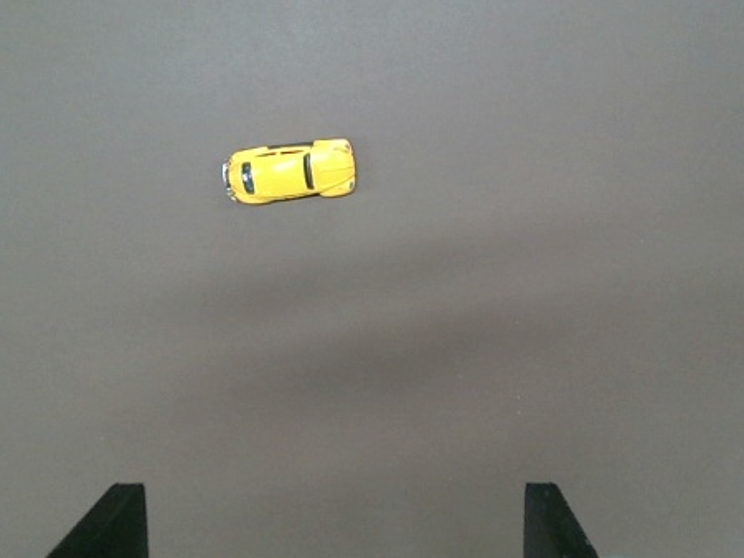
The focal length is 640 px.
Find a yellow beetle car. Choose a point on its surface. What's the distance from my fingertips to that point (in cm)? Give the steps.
Where the fingertips would meet: at (337, 493), depth ≈ 16.4 cm
Yellow beetle car: at (264, 174), depth ≈ 52.3 cm
Forward = object depth - fingertip depth = 52.3 - 16.4 = 35.9 cm
Right of the fingertips ≈ -8.2 cm
Down from the fingertips ≈ -12.5 cm
Total distance = sqrt(forward^2 + right^2 + down^2) = sqrt(35.9^2 + (-8.2)^2 + (-12.5)^2) = 38.9 cm
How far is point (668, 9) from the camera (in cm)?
53.5
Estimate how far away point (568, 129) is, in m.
0.55
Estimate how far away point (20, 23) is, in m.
0.51
